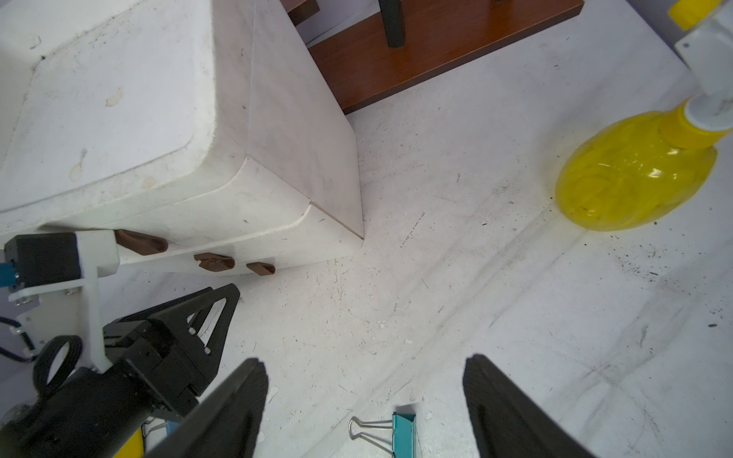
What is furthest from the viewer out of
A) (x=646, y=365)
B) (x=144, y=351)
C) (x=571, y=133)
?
(x=571, y=133)

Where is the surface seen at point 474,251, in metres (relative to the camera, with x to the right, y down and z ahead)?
(0.139, 0.032, 0.316)

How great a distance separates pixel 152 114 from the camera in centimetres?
17.2

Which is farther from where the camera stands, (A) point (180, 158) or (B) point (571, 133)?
(B) point (571, 133)

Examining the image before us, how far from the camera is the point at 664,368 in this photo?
240 millimetres

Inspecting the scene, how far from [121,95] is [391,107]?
322 millimetres

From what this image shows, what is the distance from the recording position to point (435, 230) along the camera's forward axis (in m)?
0.336

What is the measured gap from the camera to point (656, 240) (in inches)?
10.41

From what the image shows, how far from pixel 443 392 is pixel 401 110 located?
0.358m

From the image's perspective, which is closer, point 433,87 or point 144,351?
point 144,351

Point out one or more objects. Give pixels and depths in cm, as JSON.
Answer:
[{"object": "yellow spray bottle", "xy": [635, 174], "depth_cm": 20.5}, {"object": "teal clip", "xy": [403, 434], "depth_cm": 27.8}]

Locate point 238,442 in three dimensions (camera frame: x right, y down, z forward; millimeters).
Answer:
(-38, 62, 78)

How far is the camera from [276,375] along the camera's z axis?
35.3cm

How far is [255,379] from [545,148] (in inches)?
14.92

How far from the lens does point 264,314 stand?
15.08 inches

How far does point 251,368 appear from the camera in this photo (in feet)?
0.284

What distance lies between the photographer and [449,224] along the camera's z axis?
1.092 feet
